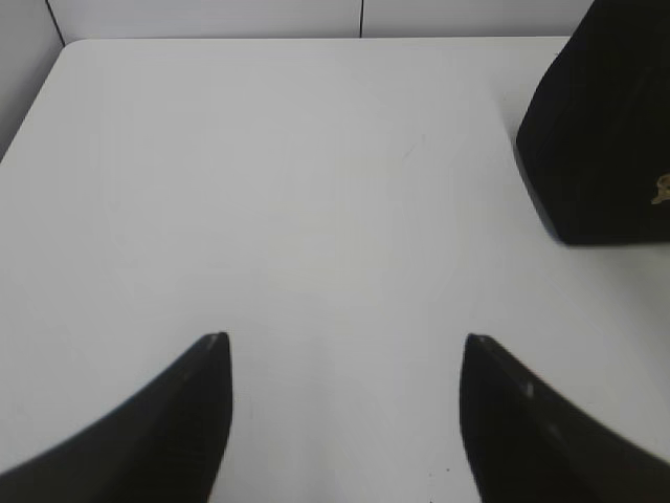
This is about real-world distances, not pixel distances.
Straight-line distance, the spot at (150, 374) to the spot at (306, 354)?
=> The distance is about 11 centimetres.
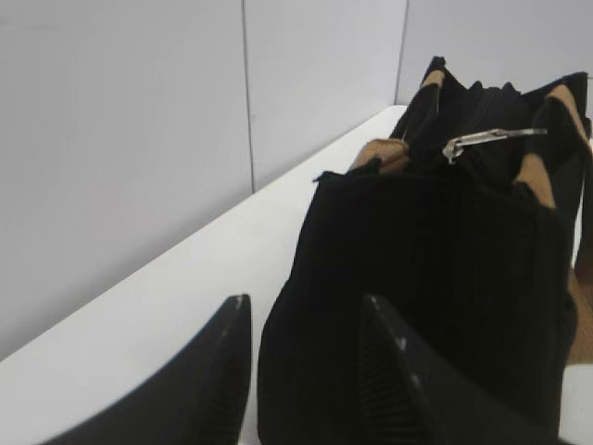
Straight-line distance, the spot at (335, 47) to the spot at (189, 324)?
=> The distance is about 44 centimetres.
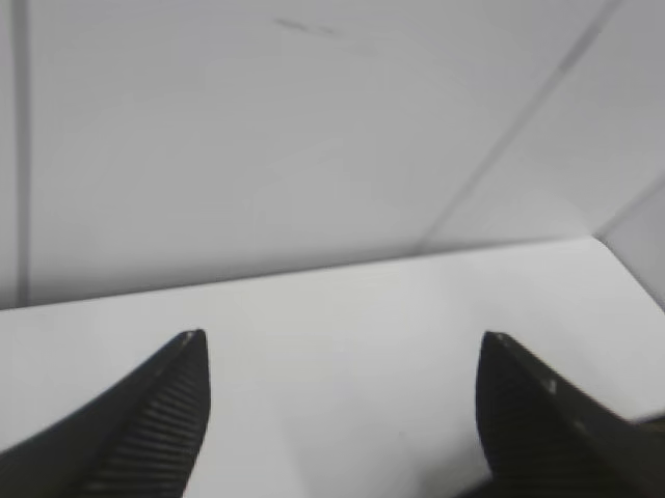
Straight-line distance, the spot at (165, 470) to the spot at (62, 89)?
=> The distance is about 25 centimetres.
